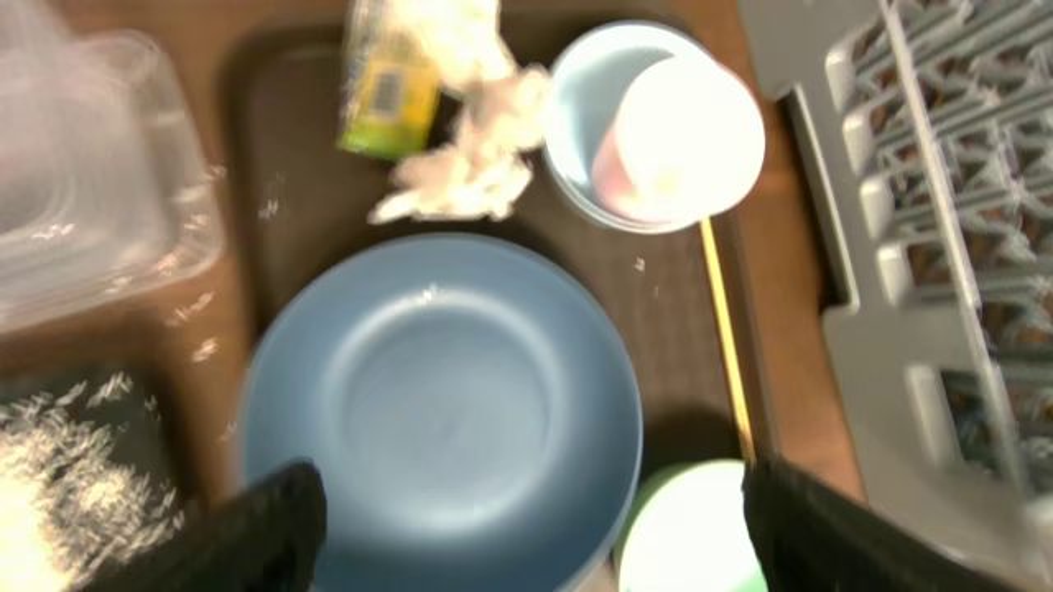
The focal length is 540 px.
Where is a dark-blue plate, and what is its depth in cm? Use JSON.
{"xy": [445, 380], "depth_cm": 31.6}
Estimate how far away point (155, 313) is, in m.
0.295
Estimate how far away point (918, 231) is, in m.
0.283
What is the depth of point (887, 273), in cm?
30.3
